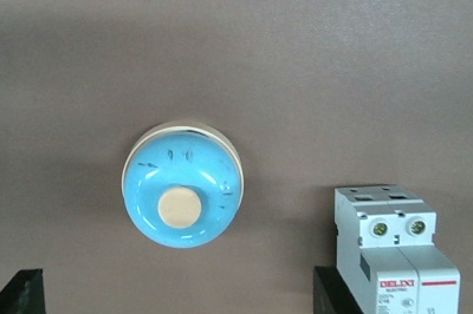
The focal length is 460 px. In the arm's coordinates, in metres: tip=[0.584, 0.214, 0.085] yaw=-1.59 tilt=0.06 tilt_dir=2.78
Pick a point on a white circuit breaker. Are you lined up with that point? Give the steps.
White circuit breaker: at (401, 281)
Going straight down, the gripper lands at: (186, 220)
Error right in the picture: about 0.092 m
Error up in the picture: about -0.018 m
Picture right, in the arm's axes = (cos(yaw), sin(yaw)) = (cos(-1.59), sin(-1.59)) = (-0.019, -1.000)
Picture up, in the arm's axes = (-sin(yaw), cos(yaw)) = (1.000, -0.019)
Move = error right * picture right + error up * picture up = 0.092 * (-0.019, -1.000) + (-0.018) * (1.000, -0.019) = (-0.020, -0.092) m
Target = tip + move = (0.584, 0.214) + (-0.020, -0.092) = (0.564, 0.122) m
Distance to move = sqrt((-0.020)^2 + (-0.092)^2) = 0.094 m
Lined up (within 0.02 m)? 0.094 >= 0.02, so no
